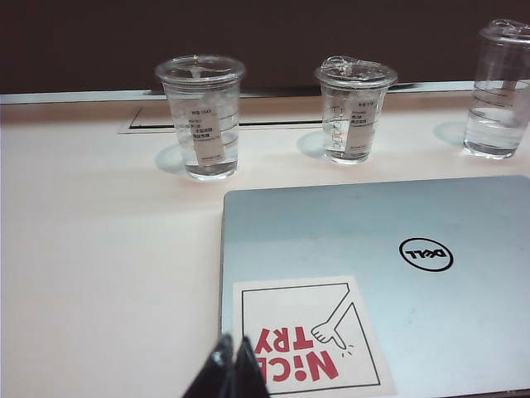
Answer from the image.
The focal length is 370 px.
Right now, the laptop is 25.4 centimetres from the gripper tips.
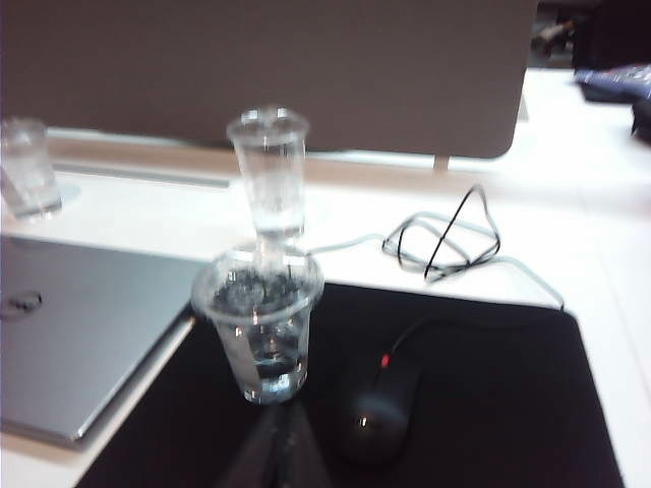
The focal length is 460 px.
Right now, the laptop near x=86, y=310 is 42.6 centimetres from the gripper tips.
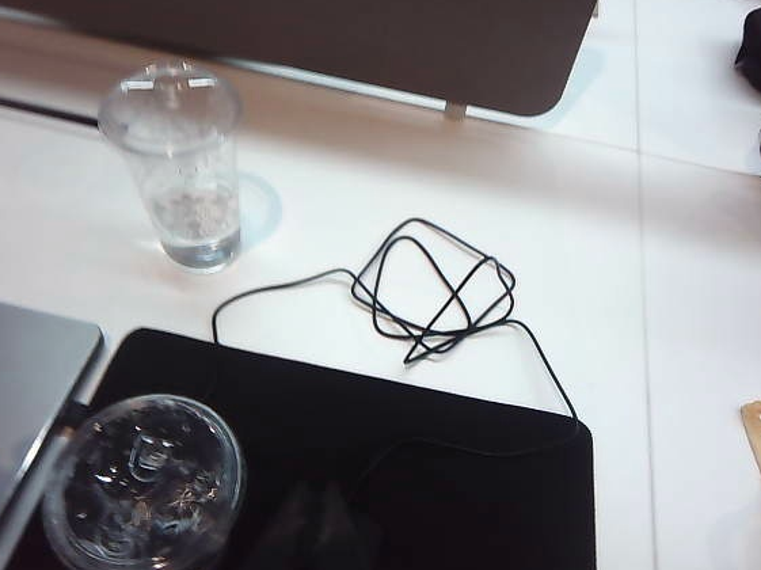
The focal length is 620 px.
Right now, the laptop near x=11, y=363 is 42.6 centimetres from the gripper tips.
